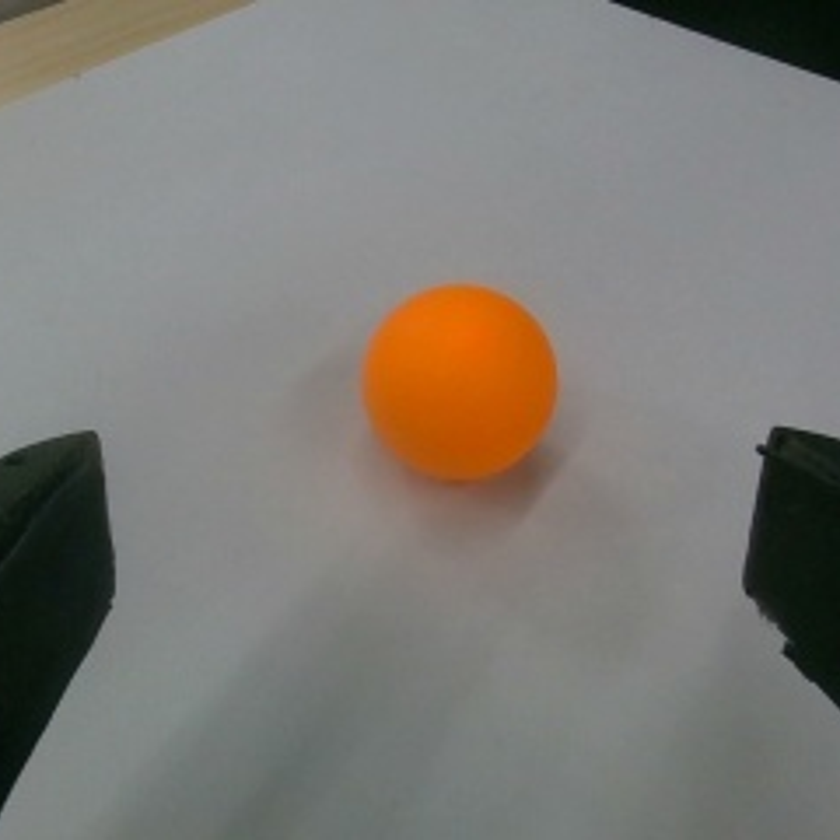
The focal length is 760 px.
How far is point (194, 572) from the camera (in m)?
0.152
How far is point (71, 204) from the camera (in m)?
0.225
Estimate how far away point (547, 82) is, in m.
0.280
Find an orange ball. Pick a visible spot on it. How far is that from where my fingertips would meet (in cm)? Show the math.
Where the fingertips would meet: at (418, 470), depth ≈ 11.4 cm
Orange ball: at (460, 358), depth ≈ 14.3 cm
Ahead = object depth - fingertip depth = 14.3 - 11.4 = 2.9 cm
Right of the fingertips ≈ 1.0 cm
Down from the fingertips ≈ -1.9 cm
Straight-line distance = √(ahead² + right² + down²) = √(2.9² + 1.0² + (-1.9)²) = 3.6 cm
